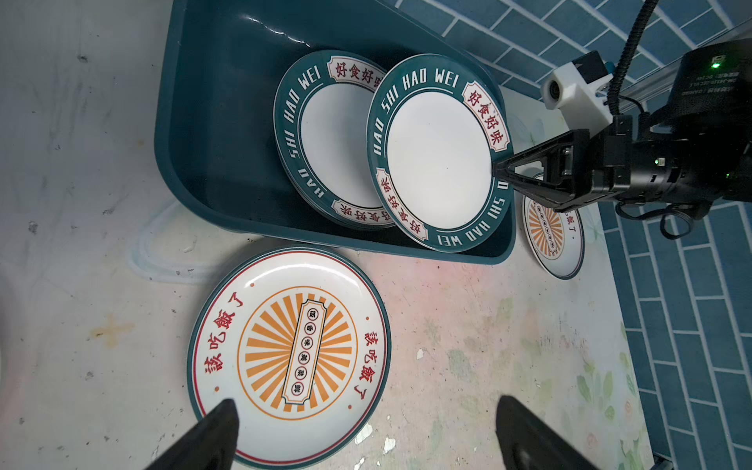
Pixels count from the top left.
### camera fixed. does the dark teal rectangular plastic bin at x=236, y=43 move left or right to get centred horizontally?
Right

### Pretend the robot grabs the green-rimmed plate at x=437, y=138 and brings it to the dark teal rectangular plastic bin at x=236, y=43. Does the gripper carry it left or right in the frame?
Left

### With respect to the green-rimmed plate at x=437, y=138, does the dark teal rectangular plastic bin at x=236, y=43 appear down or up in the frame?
Up

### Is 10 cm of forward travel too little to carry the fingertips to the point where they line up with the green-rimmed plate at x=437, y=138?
Yes

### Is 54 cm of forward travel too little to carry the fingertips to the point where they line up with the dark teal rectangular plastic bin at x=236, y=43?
No

